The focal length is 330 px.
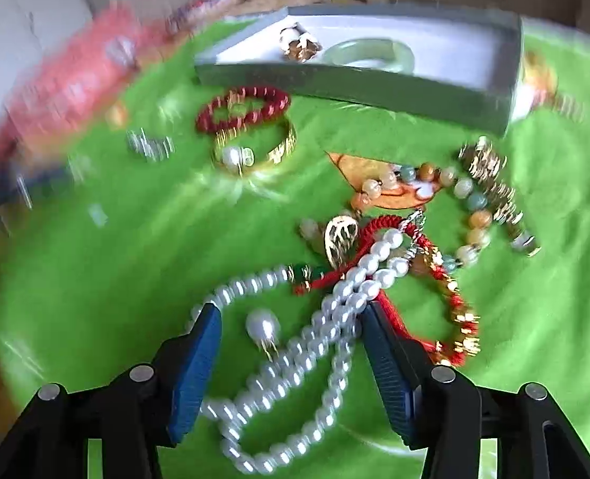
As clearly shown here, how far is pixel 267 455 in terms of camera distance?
10.1cm

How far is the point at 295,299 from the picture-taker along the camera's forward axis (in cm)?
14.0

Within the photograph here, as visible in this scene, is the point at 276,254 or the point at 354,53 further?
the point at 354,53

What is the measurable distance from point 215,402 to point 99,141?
1.025ft

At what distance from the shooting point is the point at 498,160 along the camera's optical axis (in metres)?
0.153

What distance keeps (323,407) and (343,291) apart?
4.5cm

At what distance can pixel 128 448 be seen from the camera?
0.051m

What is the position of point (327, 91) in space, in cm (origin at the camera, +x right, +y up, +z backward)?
(2.4, 11.0, -22.6)

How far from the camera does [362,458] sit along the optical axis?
9.4 centimetres

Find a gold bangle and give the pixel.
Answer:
[259,150]

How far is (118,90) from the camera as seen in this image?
0.960 meters

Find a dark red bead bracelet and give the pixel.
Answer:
(243, 107)

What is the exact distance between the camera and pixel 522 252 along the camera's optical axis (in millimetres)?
122

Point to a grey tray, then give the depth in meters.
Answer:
(341, 86), 0.215 meters

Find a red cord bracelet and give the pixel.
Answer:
(452, 298)

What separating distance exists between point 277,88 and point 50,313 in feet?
0.807

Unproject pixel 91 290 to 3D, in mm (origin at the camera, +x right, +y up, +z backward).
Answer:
(-126, -32, -174)

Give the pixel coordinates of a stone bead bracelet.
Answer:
(466, 196)

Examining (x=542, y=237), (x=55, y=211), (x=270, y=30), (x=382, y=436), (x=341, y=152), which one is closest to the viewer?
(x=382, y=436)

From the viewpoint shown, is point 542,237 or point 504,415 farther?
point 542,237

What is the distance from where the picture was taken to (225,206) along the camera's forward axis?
0.606 feet

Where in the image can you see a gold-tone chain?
[497,195]

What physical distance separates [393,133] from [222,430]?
18.4cm
